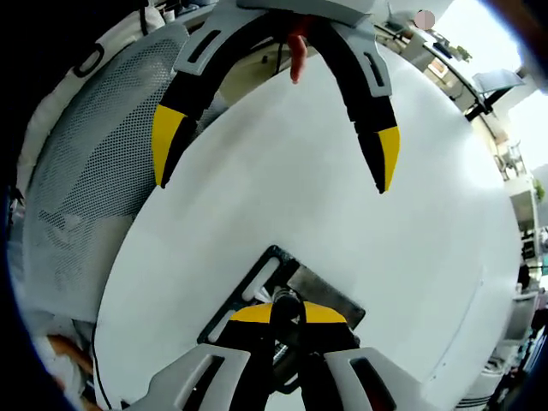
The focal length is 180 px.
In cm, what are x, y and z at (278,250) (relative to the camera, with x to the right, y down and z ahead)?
(-0.4, 3.3, 18.3)

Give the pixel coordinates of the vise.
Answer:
[257, 287]

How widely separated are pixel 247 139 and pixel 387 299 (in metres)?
0.27

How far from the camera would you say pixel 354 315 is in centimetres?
14.0

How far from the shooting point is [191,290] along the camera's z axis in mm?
173

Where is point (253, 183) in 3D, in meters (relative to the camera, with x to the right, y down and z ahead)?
(-0.032, -0.038, 0.197)

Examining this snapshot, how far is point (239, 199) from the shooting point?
0.19 metres

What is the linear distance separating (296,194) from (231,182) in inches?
2.91

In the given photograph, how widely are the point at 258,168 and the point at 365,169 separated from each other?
0.14m

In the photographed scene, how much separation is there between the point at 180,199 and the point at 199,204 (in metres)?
0.03

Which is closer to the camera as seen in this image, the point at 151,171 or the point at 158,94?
the point at 158,94

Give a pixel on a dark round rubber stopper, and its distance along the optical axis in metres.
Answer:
(285, 300), 0.112 metres

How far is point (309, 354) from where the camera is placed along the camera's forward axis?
2.30 inches

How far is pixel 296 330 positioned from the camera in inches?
5.21

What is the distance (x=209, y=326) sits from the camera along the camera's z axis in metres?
0.16

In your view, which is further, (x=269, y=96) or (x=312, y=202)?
(x=269, y=96)

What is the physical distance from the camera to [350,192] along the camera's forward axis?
204mm

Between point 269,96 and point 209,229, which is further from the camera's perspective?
point 269,96

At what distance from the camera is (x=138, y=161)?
0.18 meters
